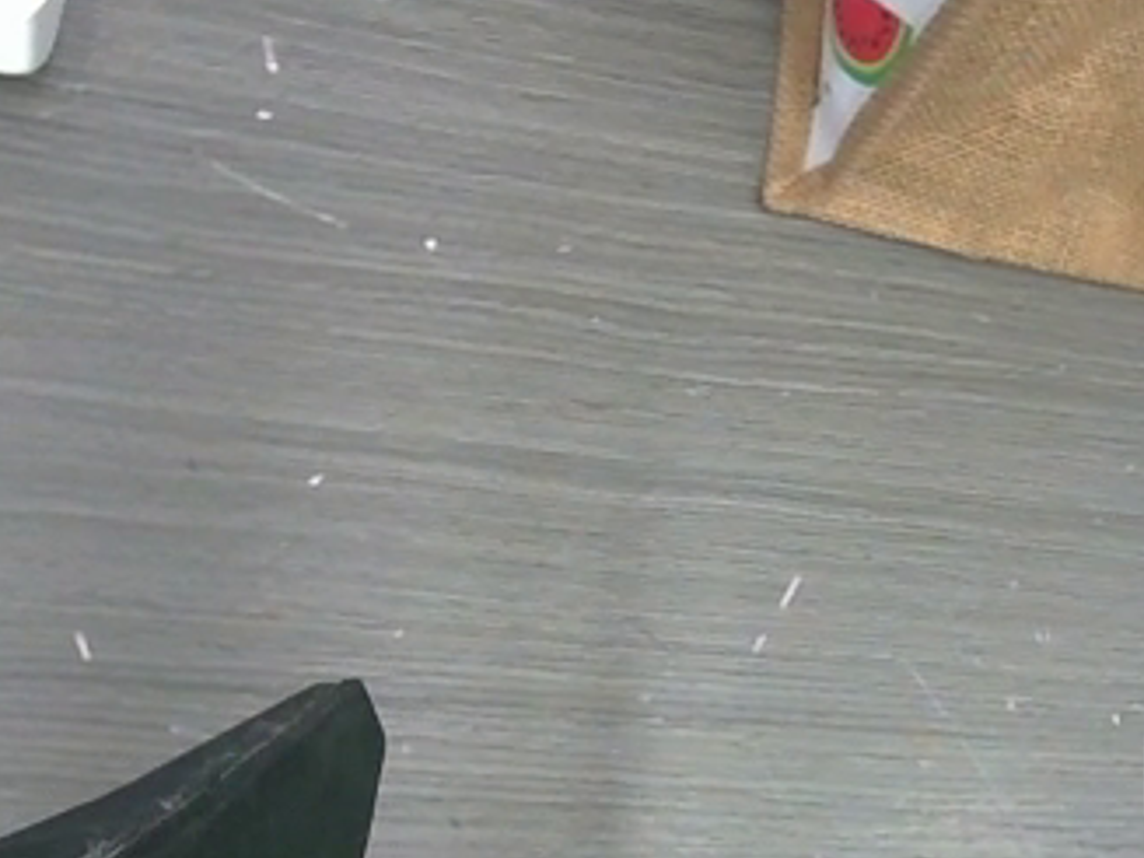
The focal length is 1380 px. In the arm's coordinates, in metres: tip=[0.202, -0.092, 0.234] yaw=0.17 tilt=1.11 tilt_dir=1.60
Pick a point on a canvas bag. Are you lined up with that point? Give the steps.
Canvas bag: pixel (1096, 47)
Going straight down, the gripper lands at: (532, 798)
Offset right in the image ≈ 0.129 m
Offset up in the image ≈ 0.193 m
Image right, in the arm's axes = (cos(yaw), sin(yaw)) = (cos(0.17), sin(0.17)) = (0.986, 0.169)
Image up, in the arm's axes = (-sin(yaw), cos(yaw)) = (-0.169, 0.986)
Move = offset right × image right + offset up × image up = 0.129 × (0.986, 0.169) + 0.193 × (-0.169, 0.986) = (0.095, 0.212) m
New position = tip + move = (0.202, -0.092) + (0.095, 0.212) = (0.297, 0.120) m
Distance to move = √(0.095² + 0.212²) = 0.232 m
Lined up (within 0.02 m)? 0.232 ≥ 0.02, so no
